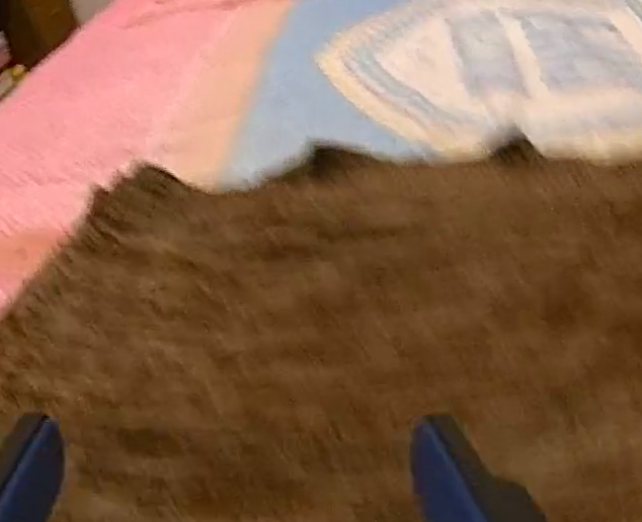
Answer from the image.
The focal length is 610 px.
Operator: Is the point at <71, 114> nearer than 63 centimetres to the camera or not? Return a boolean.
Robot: true
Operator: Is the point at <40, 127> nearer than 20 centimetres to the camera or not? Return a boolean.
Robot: false
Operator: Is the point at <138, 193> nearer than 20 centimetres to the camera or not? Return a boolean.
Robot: false
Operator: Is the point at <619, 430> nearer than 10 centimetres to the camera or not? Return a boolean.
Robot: false
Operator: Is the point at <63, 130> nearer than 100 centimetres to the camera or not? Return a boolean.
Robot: true
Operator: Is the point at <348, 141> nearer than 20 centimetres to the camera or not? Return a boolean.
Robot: false
